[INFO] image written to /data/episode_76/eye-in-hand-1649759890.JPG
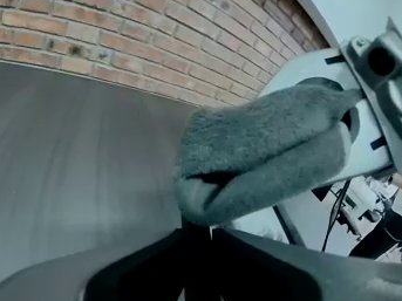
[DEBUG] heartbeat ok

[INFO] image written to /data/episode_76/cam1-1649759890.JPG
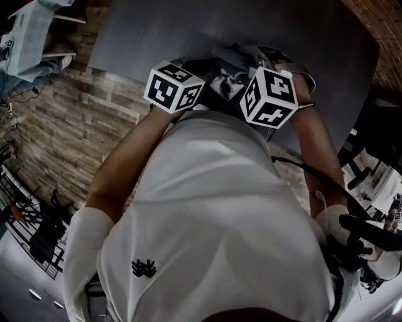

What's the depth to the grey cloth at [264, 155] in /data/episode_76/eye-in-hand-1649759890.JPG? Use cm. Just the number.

8.9

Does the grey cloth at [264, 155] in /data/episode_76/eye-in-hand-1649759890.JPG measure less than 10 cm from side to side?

yes

